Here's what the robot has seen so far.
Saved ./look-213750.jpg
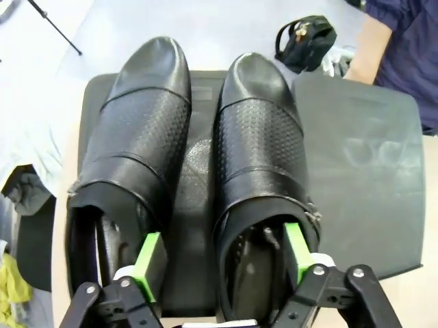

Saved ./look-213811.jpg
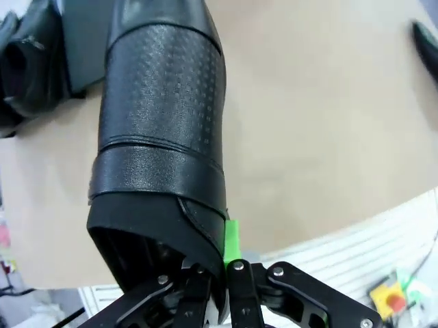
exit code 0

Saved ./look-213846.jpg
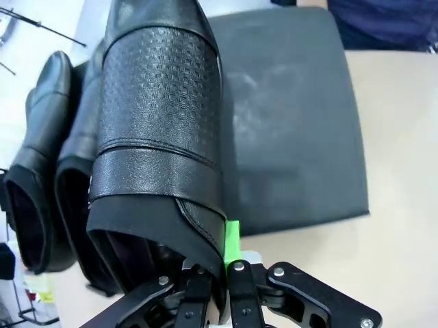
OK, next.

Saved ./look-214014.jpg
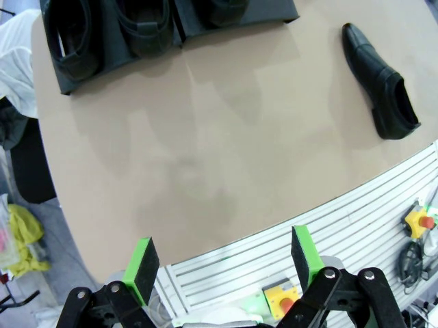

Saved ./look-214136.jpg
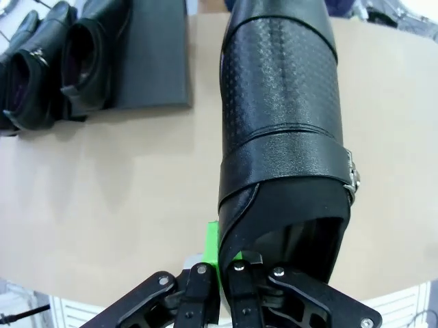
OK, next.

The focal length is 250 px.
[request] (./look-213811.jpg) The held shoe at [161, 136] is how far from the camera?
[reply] The held shoe at [161, 136] sits about 10.7 centimetres away.
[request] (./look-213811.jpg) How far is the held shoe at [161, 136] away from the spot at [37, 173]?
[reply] approx 48.0 centimetres
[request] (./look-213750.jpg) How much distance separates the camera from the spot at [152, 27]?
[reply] Somewhere near 163.2 centimetres.
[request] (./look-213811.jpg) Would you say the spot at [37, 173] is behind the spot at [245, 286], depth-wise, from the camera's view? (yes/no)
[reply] yes
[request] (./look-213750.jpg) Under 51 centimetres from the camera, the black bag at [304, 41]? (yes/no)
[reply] no
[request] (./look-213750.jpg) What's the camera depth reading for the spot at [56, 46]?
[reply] Looks like 149.0 centimetres.
